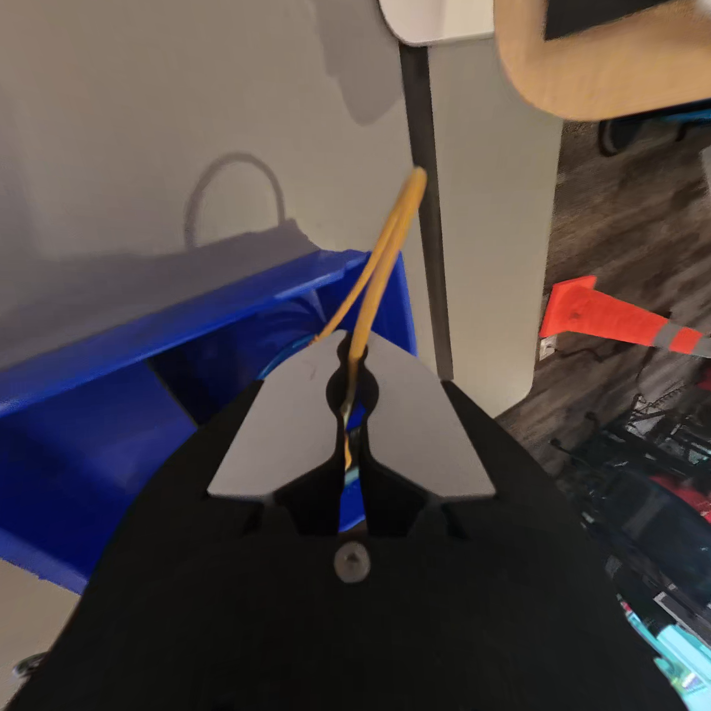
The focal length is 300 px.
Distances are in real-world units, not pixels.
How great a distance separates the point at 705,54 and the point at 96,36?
0.263 meters

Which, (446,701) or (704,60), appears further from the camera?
(704,60)

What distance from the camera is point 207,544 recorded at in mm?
55

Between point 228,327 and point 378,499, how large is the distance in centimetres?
20.6

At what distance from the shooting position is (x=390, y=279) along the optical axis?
0.179 metres

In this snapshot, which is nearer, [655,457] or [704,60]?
[704,60]

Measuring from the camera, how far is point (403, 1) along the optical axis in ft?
0.646

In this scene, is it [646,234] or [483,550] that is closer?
[483,550]

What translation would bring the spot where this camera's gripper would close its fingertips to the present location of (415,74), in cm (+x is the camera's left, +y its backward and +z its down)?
(-4.6, -7.9, -20.0)

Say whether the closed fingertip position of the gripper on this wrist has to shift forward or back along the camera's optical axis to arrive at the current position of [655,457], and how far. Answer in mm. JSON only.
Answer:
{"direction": "forward", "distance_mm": 2238}

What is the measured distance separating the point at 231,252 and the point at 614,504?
288.6 cm

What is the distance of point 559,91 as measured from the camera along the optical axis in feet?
0.418

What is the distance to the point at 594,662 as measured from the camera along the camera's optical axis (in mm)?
40

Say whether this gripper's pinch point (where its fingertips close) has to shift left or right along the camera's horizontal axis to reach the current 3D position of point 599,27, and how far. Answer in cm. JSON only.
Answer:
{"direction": "right", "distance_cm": 9.1}

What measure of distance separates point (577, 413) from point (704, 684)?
4.743 m

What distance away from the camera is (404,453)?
72mm

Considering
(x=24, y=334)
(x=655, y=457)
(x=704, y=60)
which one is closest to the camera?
(x=704, y=60)

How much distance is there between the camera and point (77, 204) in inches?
6.85

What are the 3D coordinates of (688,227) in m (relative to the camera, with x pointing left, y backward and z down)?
(-2.027, -1.814, -0.780)

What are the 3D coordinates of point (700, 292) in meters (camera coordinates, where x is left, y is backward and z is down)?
(-2.696, -2.331, -0.491)

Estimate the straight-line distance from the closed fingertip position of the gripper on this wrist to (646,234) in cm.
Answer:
231.2

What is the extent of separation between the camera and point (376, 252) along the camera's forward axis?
0.385 feet

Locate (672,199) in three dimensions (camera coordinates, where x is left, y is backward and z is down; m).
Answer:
(-1.716, -1.614, -0.843)

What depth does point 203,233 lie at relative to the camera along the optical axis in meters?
0.207

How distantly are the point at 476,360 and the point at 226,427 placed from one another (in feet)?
1.246

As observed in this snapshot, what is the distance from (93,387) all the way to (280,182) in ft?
0.657

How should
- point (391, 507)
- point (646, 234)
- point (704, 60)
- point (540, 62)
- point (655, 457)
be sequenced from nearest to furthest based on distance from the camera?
point (391, 507), point (704, 60), point (540, 62), point (646, 234), point (655, 457)
